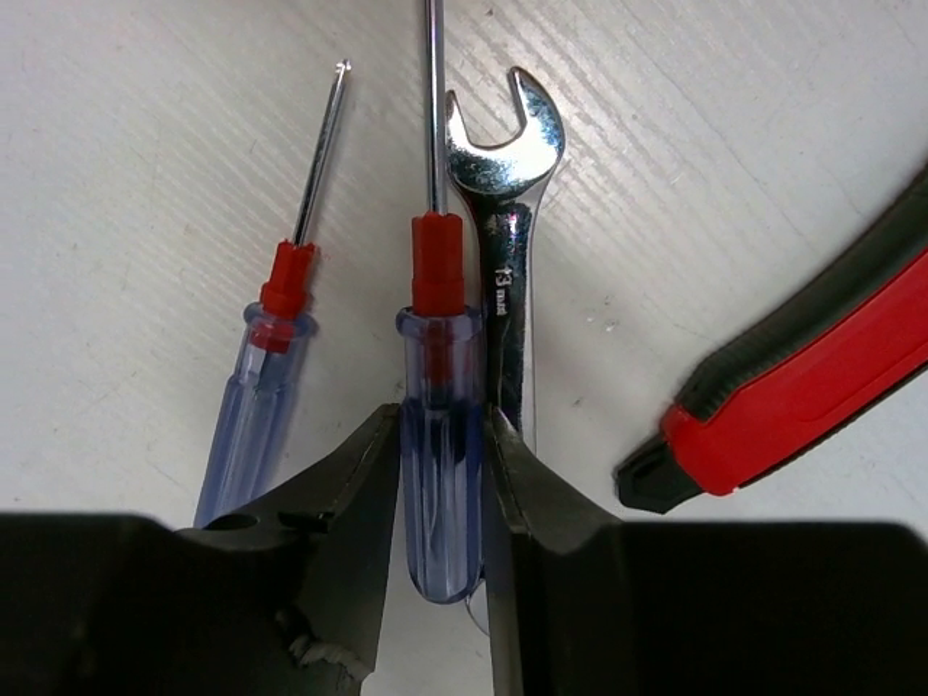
- Which direction should a lid resting on the silver wrench at (500, 180) be shifted in the image to cover the screwdriver at (258, 398) instead, left or right? Format: JSON
- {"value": "left"}
- Suppose a light puff of air blows the silver wrench at (500, 180) slightly toward the camera's right. Do the silver wrench at (500, 180) and the screwdriver at (258, 398) end up further apart or closer together? Format: JSON
- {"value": "further apart"}
